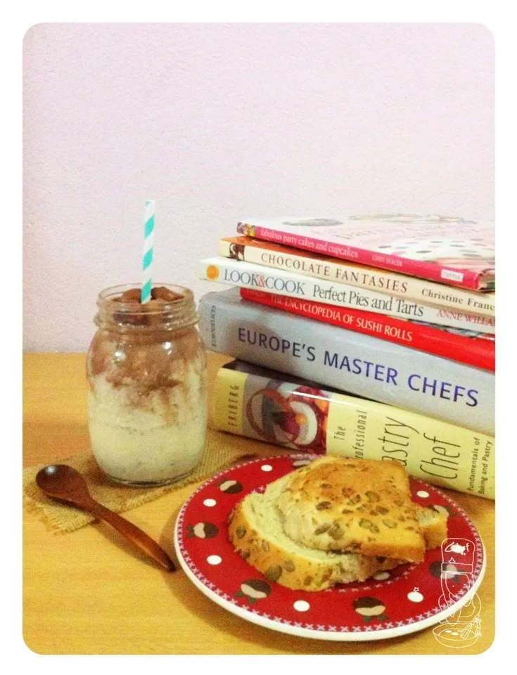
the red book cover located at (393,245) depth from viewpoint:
73 centimetres
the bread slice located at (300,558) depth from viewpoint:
59 centimetres
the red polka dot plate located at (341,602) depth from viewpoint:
58 centimetres
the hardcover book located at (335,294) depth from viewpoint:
74 centimetres
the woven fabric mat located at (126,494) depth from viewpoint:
70 centimetres
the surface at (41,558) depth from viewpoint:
64 centimetres
